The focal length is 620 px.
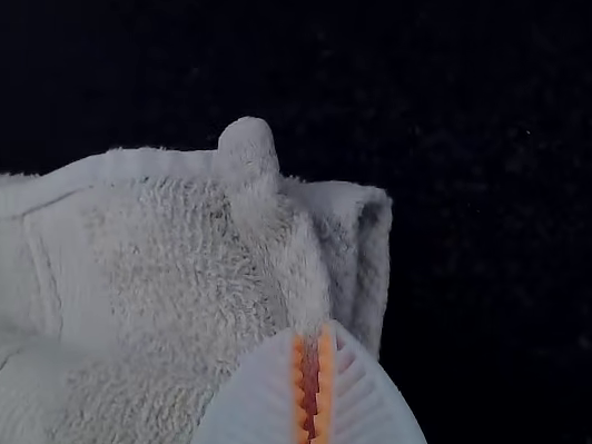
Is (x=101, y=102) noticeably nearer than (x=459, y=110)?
No

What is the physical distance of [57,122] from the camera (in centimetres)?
19.3

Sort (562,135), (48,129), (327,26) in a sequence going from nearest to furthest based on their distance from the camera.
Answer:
(562,135) → (327,26) → (48,129)

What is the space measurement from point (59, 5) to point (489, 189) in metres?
0.184

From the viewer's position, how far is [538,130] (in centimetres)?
12.2

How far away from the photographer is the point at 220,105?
16.2 cm

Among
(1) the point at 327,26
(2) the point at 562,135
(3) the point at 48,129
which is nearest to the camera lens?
(2) the point at 562,135

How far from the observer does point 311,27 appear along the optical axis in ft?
0.511

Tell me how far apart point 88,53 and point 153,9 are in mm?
29

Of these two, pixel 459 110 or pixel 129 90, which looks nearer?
pixel 459 110

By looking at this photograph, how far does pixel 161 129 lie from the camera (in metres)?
0.169

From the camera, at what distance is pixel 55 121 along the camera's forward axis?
7.63 inches

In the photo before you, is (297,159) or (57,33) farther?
(57,33)

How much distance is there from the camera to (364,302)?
0.407 ft

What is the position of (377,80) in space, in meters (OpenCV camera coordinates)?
(0.019, -0.034, 0.143)

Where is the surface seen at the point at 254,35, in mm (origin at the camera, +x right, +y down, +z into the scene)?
(-12, -52, 164)

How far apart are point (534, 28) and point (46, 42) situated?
177 millimetres

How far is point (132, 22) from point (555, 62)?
0.135 meters

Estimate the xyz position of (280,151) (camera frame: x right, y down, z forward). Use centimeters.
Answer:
(-0.4, -1.7, 14.9)

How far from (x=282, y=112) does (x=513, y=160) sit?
0.059 metres

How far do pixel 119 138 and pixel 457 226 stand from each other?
0.104 metres

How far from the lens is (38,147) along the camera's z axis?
0.195 m

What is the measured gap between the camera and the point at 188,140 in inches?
6.42
